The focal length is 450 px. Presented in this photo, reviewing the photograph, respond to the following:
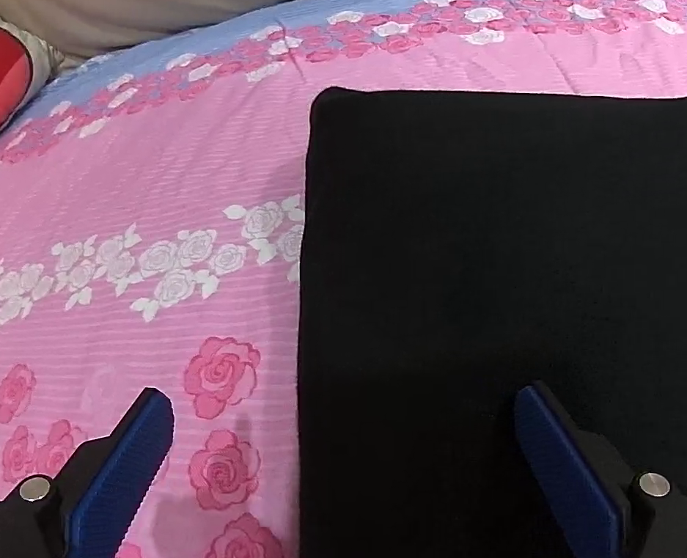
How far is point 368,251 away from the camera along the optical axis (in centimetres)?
16.6

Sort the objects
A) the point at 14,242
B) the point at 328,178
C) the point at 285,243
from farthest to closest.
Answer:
the point at 14,242 > the point at 285,243 > the point at 328,178

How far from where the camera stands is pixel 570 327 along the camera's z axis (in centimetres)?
13.0

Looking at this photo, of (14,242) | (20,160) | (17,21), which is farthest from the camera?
(17,21)

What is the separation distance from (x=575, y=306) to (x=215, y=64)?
1.351ft

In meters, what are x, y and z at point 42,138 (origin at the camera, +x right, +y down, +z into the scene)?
(-0.359, -0.166, 0.438)

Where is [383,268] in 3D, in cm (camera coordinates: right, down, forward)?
(1.4, -0.4, 16.0)

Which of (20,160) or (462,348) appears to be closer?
(462,348)

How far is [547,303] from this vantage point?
5.37 inches

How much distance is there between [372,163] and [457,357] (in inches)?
3.66

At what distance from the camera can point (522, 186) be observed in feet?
0.533

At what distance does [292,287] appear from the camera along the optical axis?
0.669ft

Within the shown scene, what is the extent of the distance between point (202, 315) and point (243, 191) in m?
0.086

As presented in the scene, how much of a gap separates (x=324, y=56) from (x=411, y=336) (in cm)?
30.3

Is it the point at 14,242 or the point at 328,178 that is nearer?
the point at 328,178

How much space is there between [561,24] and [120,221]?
39.3 centimetres

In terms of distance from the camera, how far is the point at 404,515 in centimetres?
11.3

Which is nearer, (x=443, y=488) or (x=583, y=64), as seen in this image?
(x=443, y=488)

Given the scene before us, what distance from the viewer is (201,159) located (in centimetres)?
29.4

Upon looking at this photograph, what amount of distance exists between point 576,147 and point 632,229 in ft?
0.149

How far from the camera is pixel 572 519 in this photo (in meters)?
0.077

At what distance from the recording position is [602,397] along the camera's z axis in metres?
0.115

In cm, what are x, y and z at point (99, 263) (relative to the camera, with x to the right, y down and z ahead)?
(-15.1, -0.9, 25.4)
